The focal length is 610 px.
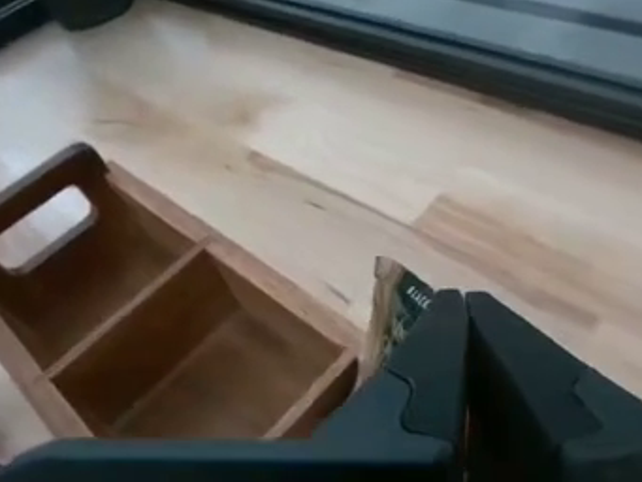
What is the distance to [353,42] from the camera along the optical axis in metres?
0.379

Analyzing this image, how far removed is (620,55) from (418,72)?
1533 mm

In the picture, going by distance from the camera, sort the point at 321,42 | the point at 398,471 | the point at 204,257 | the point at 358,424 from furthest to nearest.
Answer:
the point at 321,42
the point at 204,257
the point at 358,424
the point at 398,471

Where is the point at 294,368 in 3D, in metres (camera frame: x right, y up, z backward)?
(-0.009, -0.046, -0.229)

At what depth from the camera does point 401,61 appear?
35.4cm

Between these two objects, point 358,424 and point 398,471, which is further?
point 358,424

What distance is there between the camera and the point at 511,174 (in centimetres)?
27.5

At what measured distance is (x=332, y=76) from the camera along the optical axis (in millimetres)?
373

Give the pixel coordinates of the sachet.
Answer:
(400,322)

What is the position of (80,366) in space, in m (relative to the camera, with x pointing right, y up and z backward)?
(-0.077, -0.040, -0.214)

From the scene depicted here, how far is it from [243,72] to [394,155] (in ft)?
0.478

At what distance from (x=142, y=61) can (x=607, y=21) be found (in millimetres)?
1697

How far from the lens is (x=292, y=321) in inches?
8.00

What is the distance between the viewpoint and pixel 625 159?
0.854ft

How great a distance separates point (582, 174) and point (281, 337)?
0.491 feet

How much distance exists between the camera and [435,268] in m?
0.252

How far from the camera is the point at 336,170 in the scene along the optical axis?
1.025 feet

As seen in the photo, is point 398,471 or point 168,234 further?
point 168,234
